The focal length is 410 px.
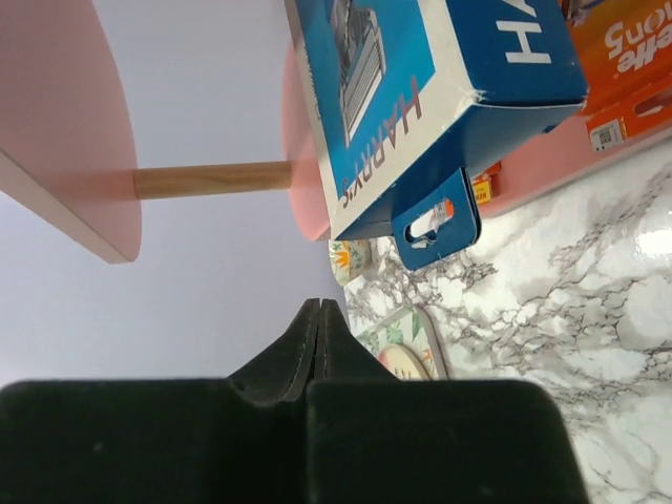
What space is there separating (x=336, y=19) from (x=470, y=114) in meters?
0.095

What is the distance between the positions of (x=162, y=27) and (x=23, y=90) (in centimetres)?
80.3

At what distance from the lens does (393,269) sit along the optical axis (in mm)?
684

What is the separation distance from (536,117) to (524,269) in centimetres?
33.1

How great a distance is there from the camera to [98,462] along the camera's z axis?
1.18 inches

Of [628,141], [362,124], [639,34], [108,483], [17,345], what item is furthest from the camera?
[17,345]

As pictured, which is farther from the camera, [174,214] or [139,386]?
[174,214]

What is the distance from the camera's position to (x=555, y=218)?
0.352 metres

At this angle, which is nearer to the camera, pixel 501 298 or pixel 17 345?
pixel 501 298

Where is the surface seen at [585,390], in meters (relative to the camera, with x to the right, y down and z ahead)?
(0.209, 0.115, 0.345)

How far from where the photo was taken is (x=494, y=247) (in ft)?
1.424

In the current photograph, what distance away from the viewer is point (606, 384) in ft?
1.065

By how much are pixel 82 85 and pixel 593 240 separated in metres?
0.368

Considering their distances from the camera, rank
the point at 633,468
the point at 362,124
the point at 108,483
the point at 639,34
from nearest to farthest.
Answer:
the point at 108,483 < the point at 362,124 < the point at 639,34 < the point at 633,468

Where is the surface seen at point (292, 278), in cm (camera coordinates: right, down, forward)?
(-10.9, 5.8, 96.8)

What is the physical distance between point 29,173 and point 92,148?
104mm

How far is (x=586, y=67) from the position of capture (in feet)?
0.820

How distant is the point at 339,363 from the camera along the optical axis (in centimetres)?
8.7

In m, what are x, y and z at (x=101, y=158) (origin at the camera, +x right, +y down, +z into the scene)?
(-0.154, -0.062, 0.265)

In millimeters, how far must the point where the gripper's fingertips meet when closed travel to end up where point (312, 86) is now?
110

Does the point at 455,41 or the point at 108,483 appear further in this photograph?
the point at 455,41

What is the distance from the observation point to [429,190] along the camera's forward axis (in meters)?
0.136

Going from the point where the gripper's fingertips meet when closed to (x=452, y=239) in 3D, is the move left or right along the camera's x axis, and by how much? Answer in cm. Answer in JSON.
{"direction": "right", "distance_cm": 4.1}

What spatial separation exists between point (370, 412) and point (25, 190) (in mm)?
187

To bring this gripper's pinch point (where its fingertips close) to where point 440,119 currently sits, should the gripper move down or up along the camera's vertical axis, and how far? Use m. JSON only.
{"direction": "up", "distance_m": 0.052}

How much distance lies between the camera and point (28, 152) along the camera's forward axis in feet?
0.506

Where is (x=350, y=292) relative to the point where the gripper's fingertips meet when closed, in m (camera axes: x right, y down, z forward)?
(0.031, 0.065, 0.767)
